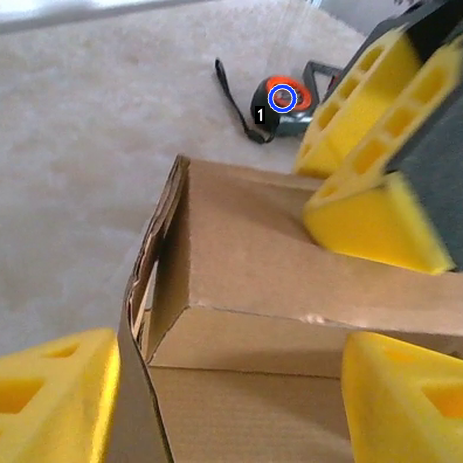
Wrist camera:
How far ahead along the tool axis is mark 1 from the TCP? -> Around 336 millimetres
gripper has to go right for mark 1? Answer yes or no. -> Yes
